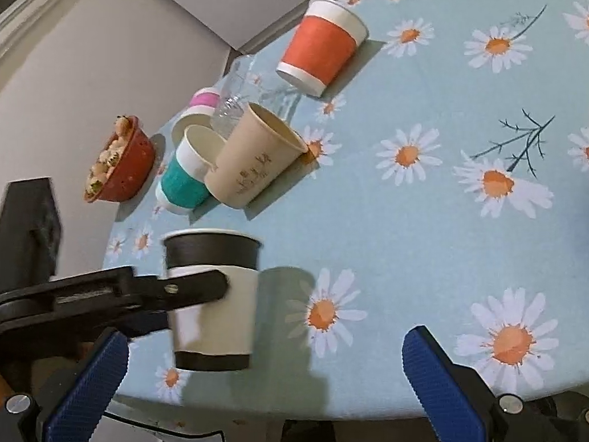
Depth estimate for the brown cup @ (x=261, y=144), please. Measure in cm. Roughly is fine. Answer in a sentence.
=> Measured from the camera, the brown cup @ (x=261, y=144) is 29 cm away.
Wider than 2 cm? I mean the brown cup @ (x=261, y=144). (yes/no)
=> Yes.
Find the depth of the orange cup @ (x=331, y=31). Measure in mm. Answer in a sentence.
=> The depth of the orange cup @ (x=331, y=31) is 293 mm.
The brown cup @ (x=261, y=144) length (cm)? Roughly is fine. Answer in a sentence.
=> The true length of the brown cup @ (x=261, y=144), not its pixel size, is 10 cm.
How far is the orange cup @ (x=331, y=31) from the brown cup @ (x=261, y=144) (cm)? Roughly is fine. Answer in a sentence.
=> The orange cup @ (x=331, y=31) and the brown cup @ (x=261, y=144) are 14 cm apart.
